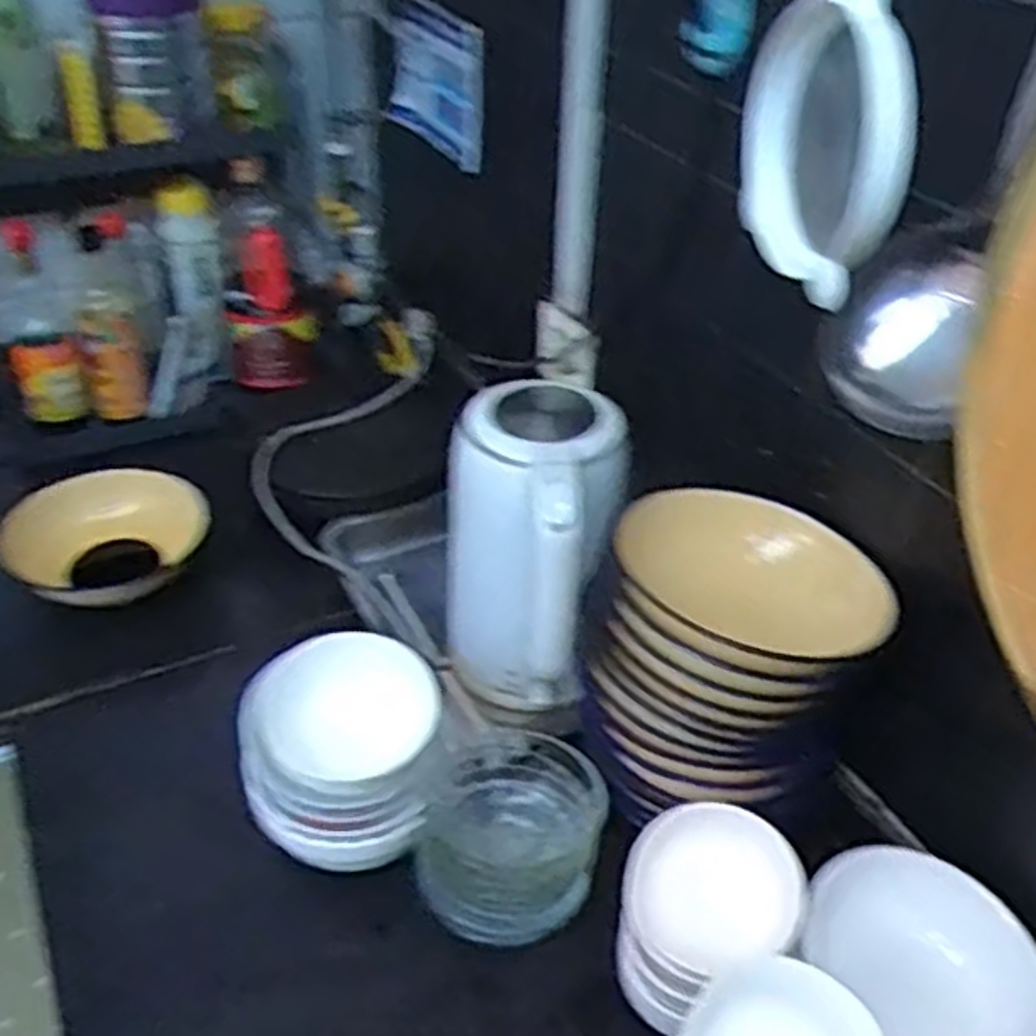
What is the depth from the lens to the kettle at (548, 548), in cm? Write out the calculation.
Edges: (555, 381), (491, 705)
Physical size across the line of sight ≈ 28.4 cm
Apparent size = √((555 - 491)² + (705 - 381)²) = 330 px
Focal length ≈ 1030 px
Distance from the camera = focal length × physical size / apparent size = 1030 × 28.4 / 330 = 88.6 cm
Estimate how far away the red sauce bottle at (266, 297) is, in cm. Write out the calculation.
Edges: (260, 224), (280, 390)
Physical size across the line of sight ≈ 20.5 cm
Apparent size = √((280 - 260)² + (390 - 224)²) = 167 px
Distance from the camera = focal length × physical size / apparent size = 1030 × 20.5 / 167 = 126.4 cm
